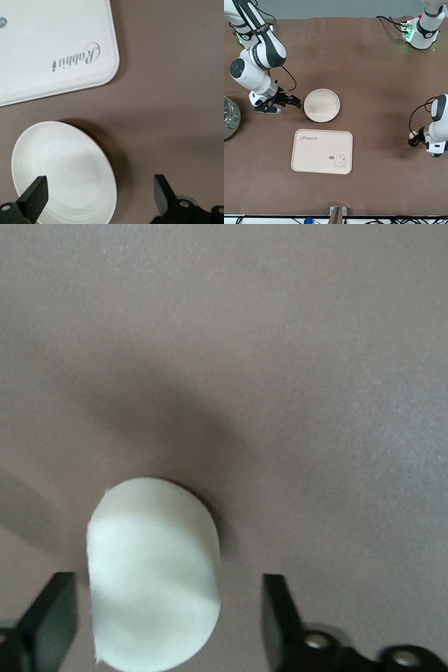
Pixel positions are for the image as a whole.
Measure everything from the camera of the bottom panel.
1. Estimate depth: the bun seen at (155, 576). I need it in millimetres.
Roughly 140 mm
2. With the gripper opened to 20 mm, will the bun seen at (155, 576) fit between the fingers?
No
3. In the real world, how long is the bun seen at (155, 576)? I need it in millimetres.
Roughly 64 mm
